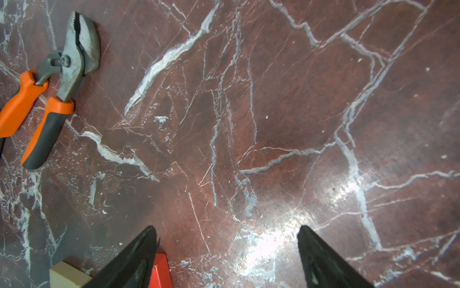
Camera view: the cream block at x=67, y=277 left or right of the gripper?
left
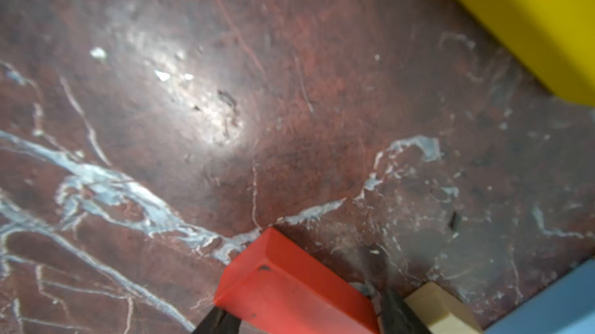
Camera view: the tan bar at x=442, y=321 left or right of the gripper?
right
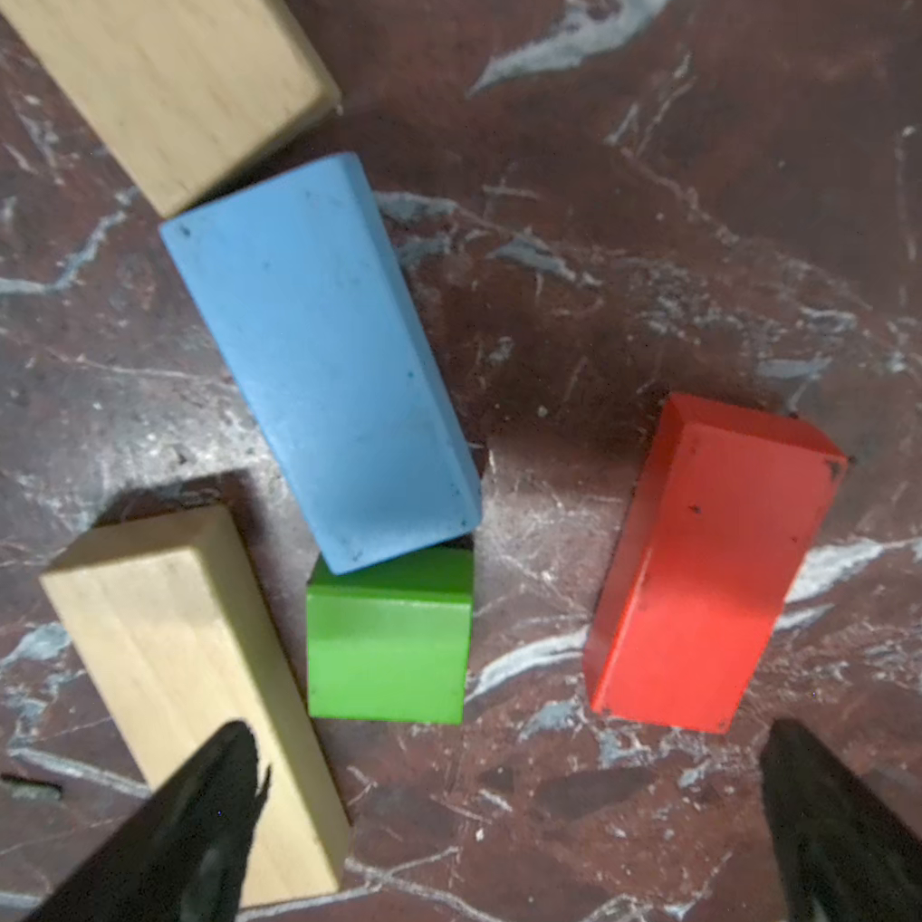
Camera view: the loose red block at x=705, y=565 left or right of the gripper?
right
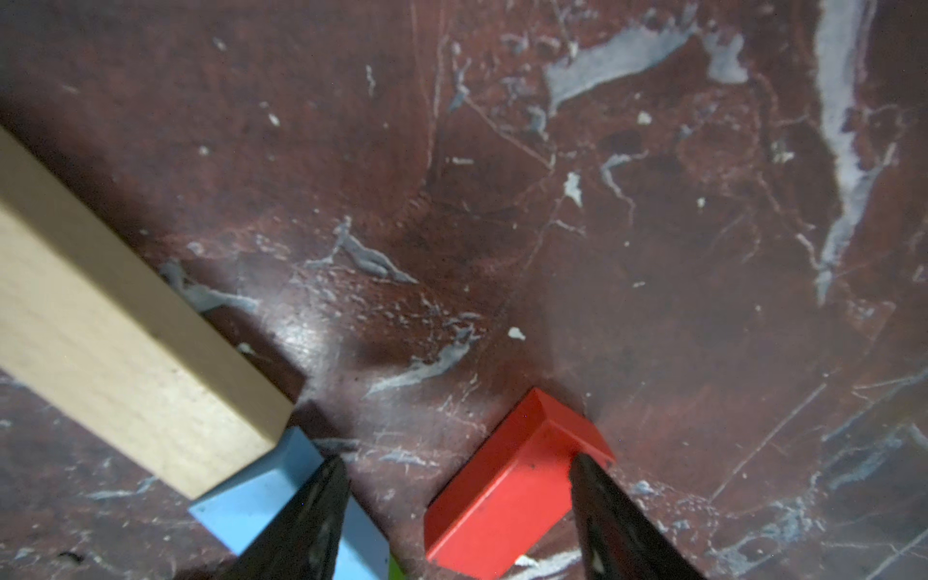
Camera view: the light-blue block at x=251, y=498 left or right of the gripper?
left
